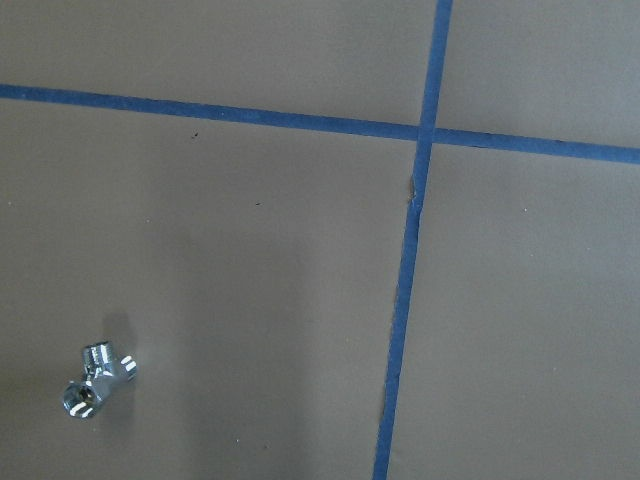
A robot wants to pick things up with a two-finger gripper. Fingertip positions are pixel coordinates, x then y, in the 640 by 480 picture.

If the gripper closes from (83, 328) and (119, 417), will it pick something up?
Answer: Yes

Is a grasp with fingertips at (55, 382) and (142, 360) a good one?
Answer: Yes

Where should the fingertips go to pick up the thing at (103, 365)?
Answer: [[78, 321], [118, 426]]

